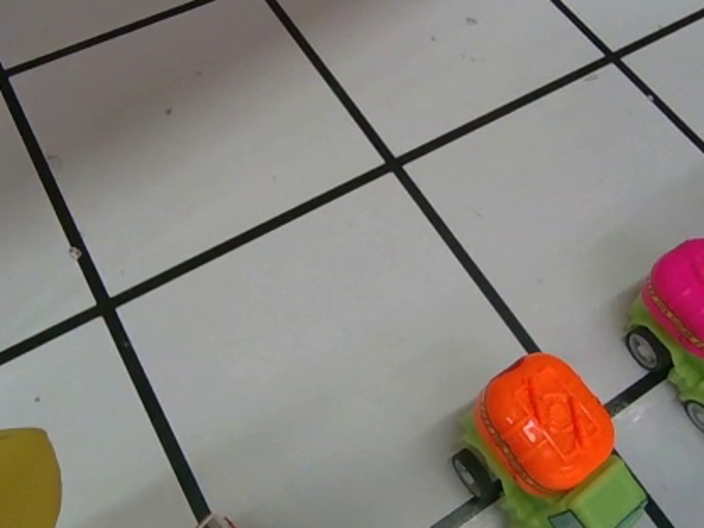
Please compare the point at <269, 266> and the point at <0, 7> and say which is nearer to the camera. point at <269, 266>
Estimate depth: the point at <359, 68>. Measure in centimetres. 24.0
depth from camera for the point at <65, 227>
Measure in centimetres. 20.9
